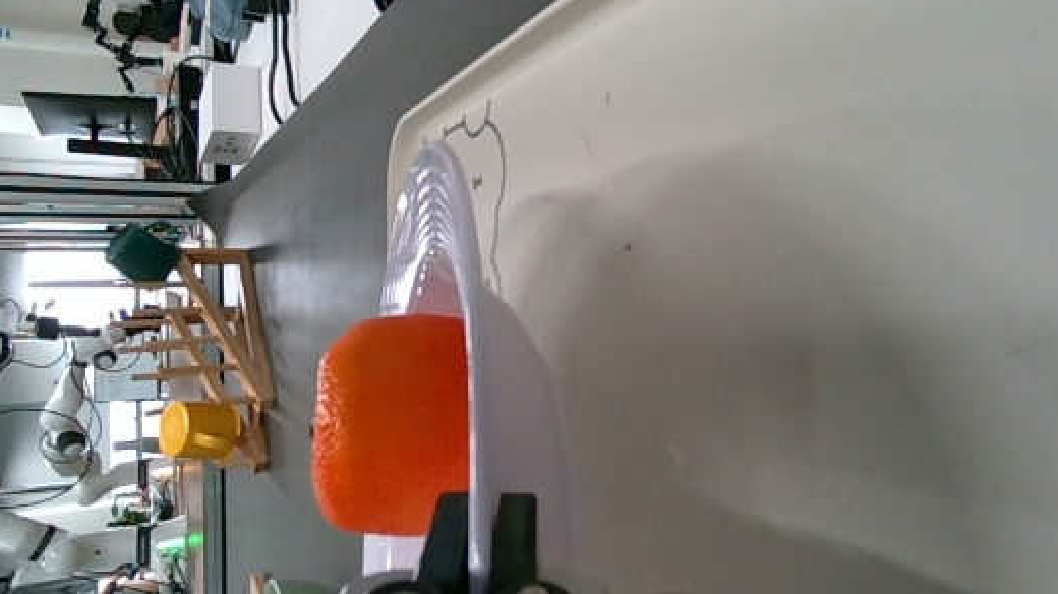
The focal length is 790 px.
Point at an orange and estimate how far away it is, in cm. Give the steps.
Position in the image: (391, 377)
Edges: (389, 318), (389, 533)
Apparent size = 533 - 318 = 215 px
True size ≈ 5.8 cm
Depth = focal length × true size / apparent size = 790 × 5.8 / 215 = 21.3 cm
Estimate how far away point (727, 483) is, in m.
0.194
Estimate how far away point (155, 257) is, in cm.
104.8
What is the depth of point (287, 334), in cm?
78.8
